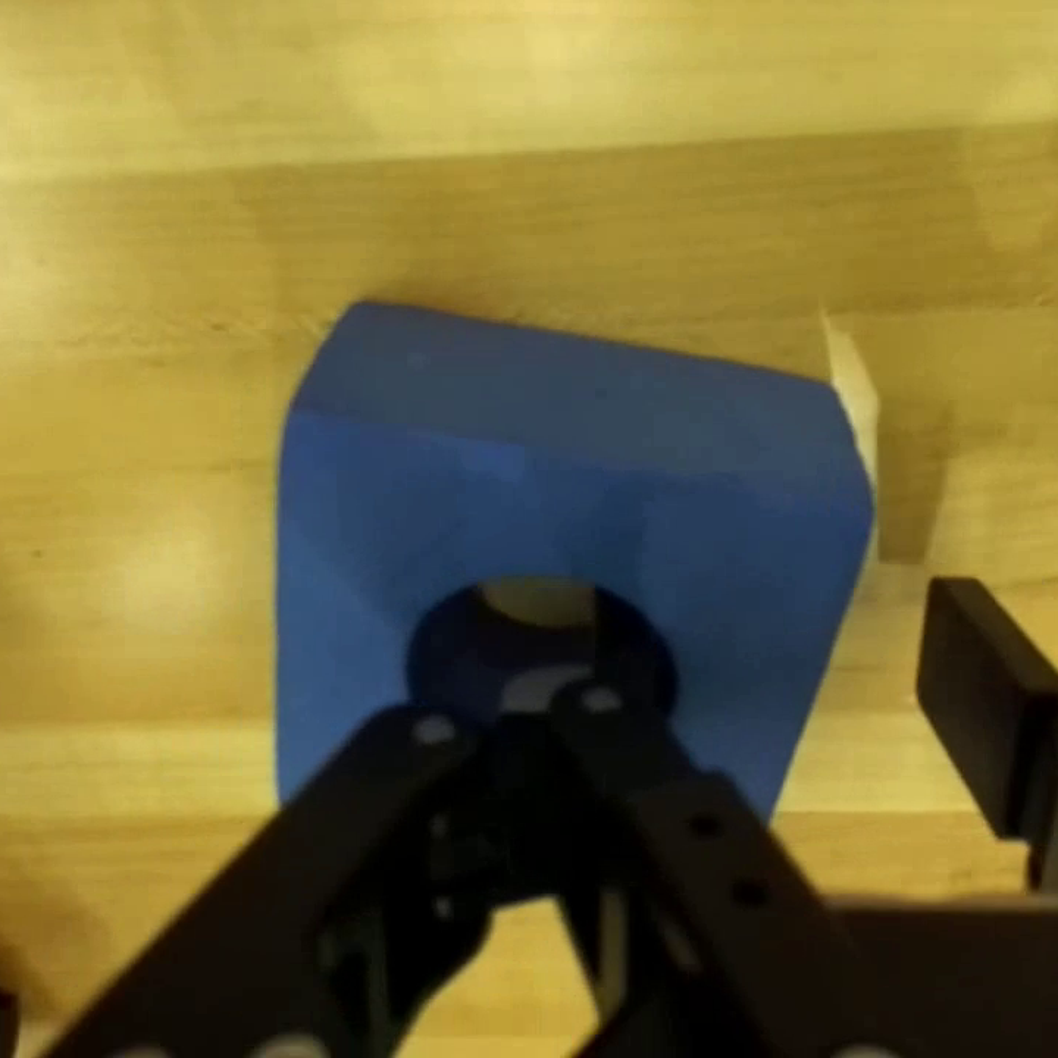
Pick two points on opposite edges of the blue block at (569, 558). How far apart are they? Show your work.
Actual size ≈ 7.5 cm
Edges: (277, 552), (862, 564)
Apparent size = √((862 - 277)² + (564 - 552)²) = 585 px
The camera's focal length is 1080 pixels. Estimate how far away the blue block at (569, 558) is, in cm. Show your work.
Depth = focal length × actual size / apparent size = 1080 × 7.5 / 585 = 13.8 cm
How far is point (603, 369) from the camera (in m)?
0.15
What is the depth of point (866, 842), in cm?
21.6
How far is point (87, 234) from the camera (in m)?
0.16
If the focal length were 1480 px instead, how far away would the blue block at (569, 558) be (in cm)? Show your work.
Depth = focal length × actual size / apparent size = 1480 × 7.5 / 585 = 19.0 cm
